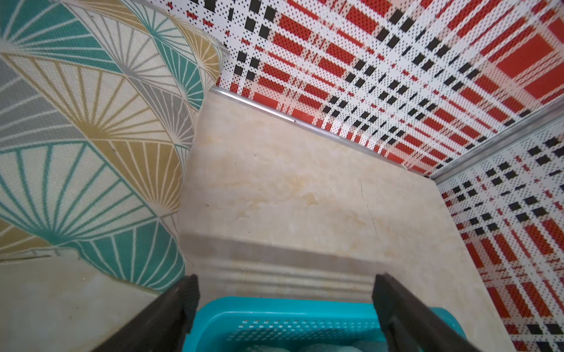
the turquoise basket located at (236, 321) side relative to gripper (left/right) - Left.
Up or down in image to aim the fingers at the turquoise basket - Down.
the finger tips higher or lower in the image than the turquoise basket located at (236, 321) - Higher.
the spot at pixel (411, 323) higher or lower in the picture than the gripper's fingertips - Lower.
